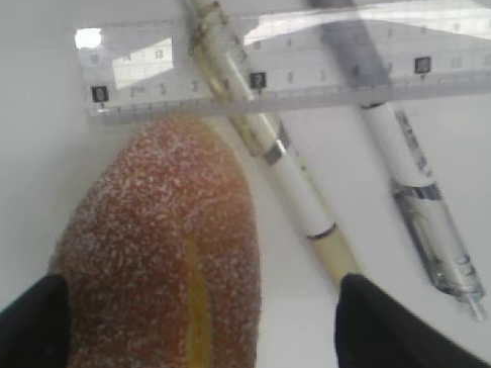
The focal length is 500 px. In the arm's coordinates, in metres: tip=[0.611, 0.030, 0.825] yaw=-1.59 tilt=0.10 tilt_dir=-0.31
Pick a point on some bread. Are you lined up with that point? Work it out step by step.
Bread: at (165, 289)
Spot straight below the gripper: (204, 311)
Error right in the picture ≈ -0.009 m
Error up in the picture ≈ 0.009 m
Picture right, in the arm's axes = (cos(yaw), sin(yaw)) = (cos(-1.59), sin(-1.59)) = (-0.019, -1.000)
Picture up, in the arm's axes = (-sin(yaw), cos(yaw)) = (1.000, -0.019)
Move = error right · picture right + error up · picture up = -0.009 · (-0.019, -1.000) + 0.009 · (1.000, -0.019) = (0.009, 0.009) m
New position = tip + move = (0.611, 0.030) + (0.009, 0.009) = (0.620, 0.039) m
Length of the move = √(0.009² + 0.009²) = 0.013 m
Lined up (within 0.02 m)? 0.013 < 0.02, so yes
